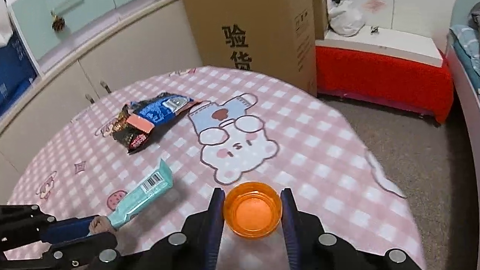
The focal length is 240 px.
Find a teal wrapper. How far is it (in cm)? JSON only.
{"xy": [148, 187], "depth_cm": 16.5}
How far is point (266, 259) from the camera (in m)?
0.149
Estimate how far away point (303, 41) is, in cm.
86.8
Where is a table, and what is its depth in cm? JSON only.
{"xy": [327, 146], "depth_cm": 20.9}
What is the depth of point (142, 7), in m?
0.783
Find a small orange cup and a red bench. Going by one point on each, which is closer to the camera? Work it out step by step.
Small orange cup: pixel (252, 215), depth ≈ 11.6 cm
Red bench: pixel (384, 74), depth ≈ 99.9 cm
Comparison: 11.6 < 99.9
Closer: small orange cup
